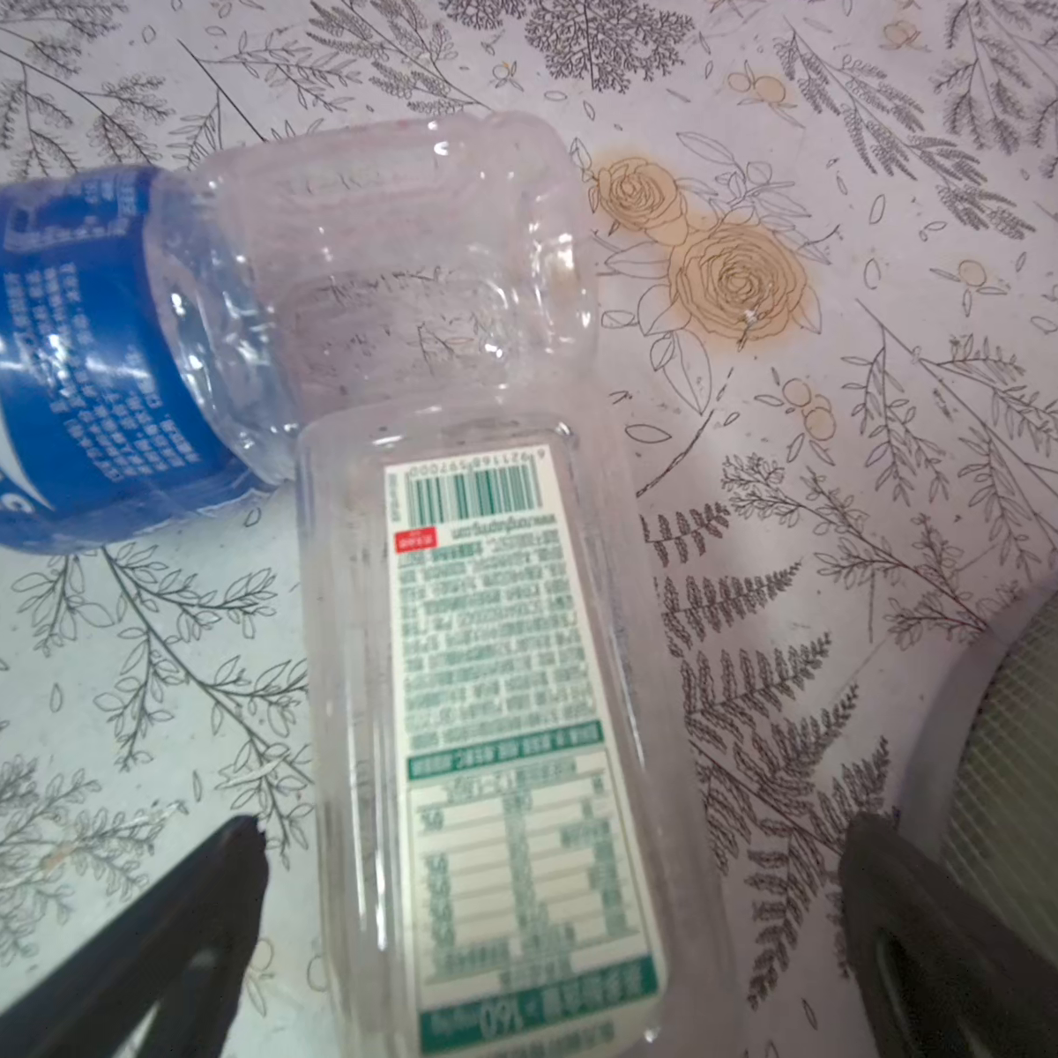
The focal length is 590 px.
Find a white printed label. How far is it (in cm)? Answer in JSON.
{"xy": [536, 945], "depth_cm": 7.3}
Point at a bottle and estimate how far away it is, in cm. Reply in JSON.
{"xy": [36, 376], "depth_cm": 9.1}
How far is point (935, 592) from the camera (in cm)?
15.4
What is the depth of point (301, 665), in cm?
13.7
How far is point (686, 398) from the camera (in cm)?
16.6
